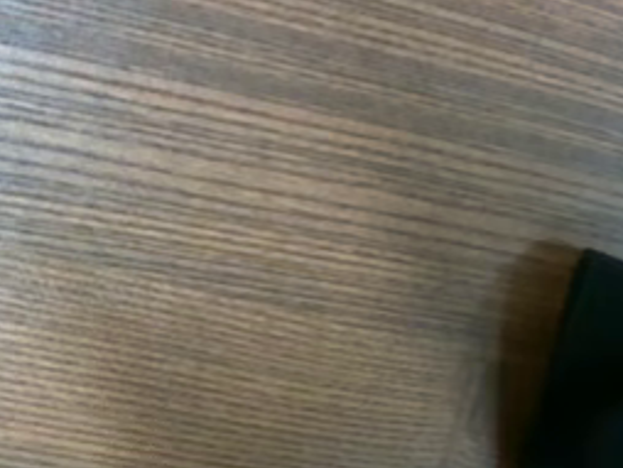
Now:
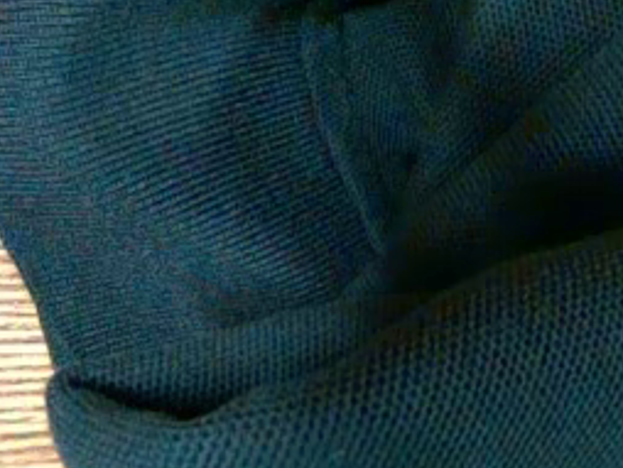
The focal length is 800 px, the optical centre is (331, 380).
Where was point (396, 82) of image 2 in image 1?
out of view
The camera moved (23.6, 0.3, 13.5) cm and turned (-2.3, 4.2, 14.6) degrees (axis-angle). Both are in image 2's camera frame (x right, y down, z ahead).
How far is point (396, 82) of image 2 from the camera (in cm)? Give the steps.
In image 1: out of view, so can't triangulate
Depth by eye ≈ 12.4 cm
